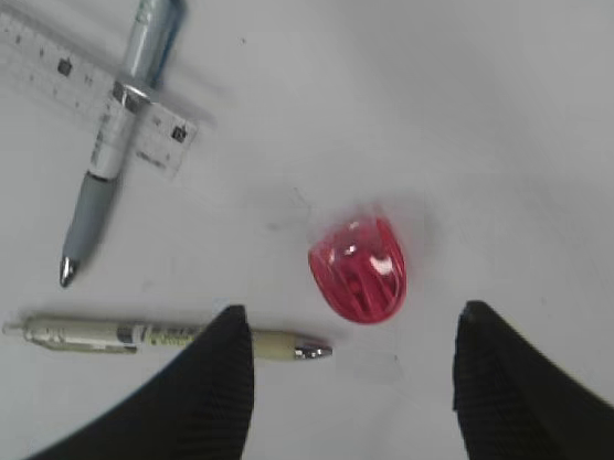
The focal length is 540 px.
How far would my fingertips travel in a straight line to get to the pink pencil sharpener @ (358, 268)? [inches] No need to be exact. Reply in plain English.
From the end effector fingertips to the pink pencil sharpener @ (358, 268) it is 4 inches.
